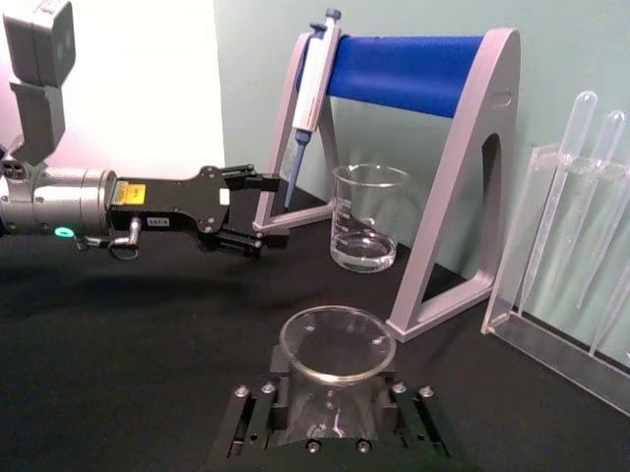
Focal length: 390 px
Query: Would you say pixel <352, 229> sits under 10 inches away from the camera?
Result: No
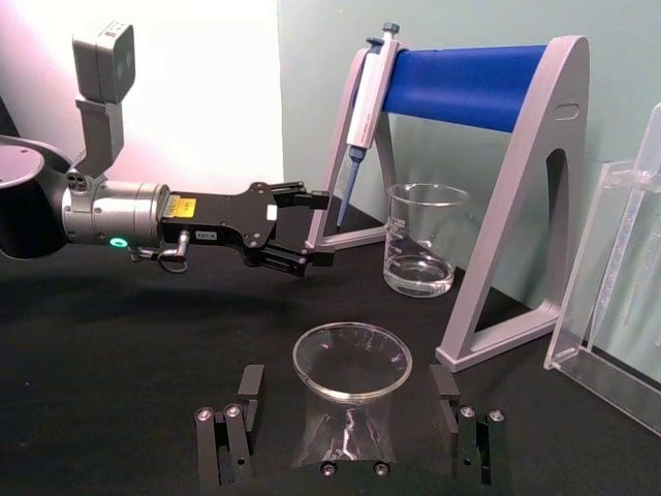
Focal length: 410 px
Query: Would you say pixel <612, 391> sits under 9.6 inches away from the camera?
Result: No
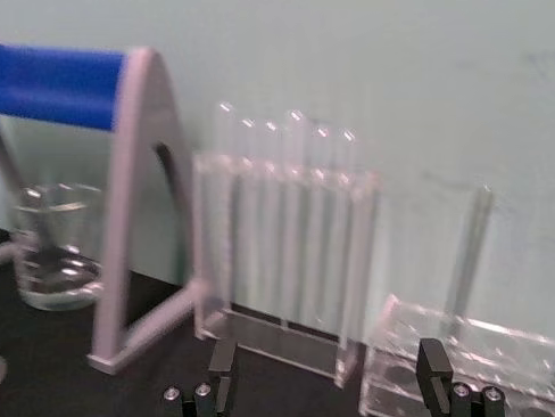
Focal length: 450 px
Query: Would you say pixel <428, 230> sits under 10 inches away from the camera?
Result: No
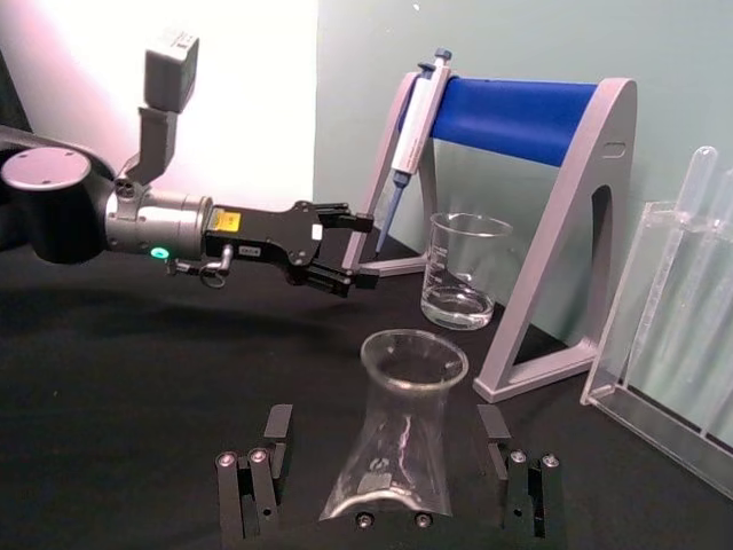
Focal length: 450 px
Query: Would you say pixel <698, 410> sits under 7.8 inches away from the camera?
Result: No
